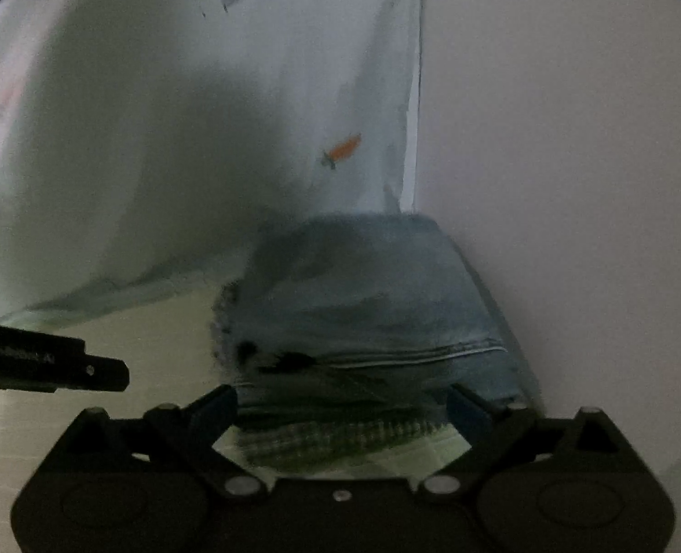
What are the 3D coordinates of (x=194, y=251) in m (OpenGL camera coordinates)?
(-0.162, 0.030, -0.351)

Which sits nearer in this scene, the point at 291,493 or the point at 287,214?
the point at 291,493

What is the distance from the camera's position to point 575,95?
17.9 centimetres

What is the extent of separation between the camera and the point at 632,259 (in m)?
0.156

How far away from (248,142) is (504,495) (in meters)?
0.339

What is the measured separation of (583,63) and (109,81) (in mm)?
389

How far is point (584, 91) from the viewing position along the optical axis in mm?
168

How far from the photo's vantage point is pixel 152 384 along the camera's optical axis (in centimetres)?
28.5

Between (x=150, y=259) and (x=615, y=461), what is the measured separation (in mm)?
401

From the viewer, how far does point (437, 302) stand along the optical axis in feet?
0.811

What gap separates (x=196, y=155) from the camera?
0.967 ft

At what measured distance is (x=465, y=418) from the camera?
10.0cm

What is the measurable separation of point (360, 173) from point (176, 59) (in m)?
0.236

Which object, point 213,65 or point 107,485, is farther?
point 213,65

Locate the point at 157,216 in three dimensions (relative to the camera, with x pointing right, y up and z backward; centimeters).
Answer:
(-18.9, 6.5, -31.0)

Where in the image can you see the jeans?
[364, 298]

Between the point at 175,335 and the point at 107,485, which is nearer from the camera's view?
the point at 107,485

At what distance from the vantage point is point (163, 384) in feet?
0.939
